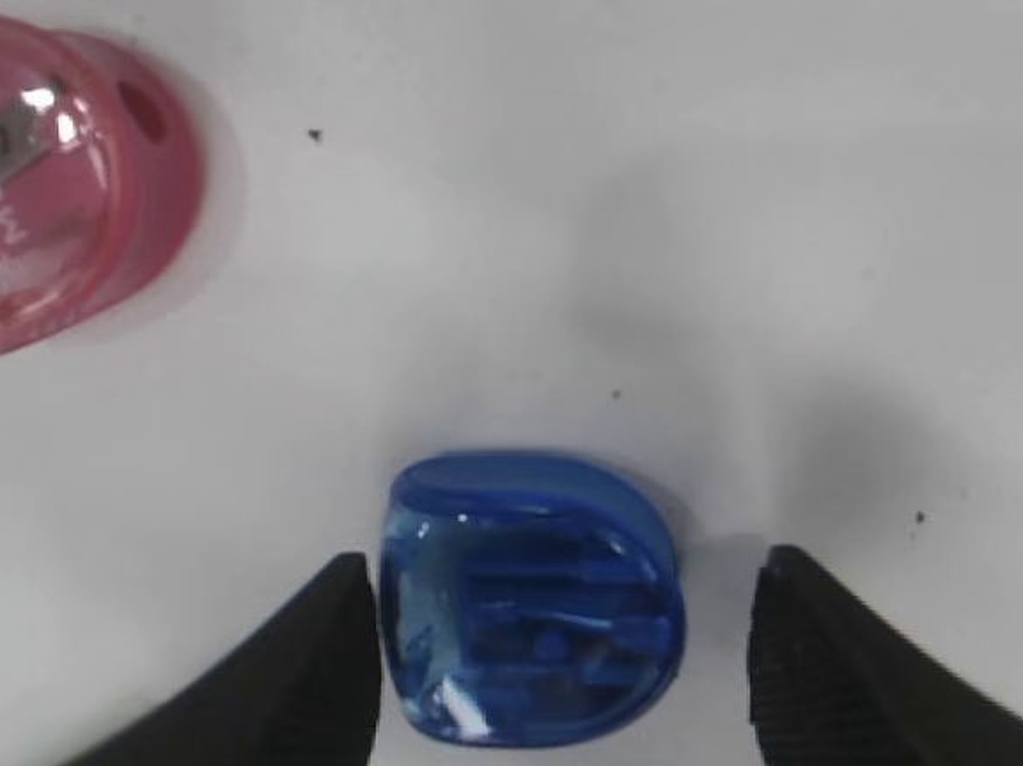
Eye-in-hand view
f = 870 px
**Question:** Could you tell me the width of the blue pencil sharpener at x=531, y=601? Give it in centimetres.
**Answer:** My estimate is 4.0 cm.

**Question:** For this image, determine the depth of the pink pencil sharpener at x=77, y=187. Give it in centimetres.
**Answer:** About 10.4 cm from the camera.

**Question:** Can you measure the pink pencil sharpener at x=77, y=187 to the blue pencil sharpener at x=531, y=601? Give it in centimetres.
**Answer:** It comes to 7.4 cm.

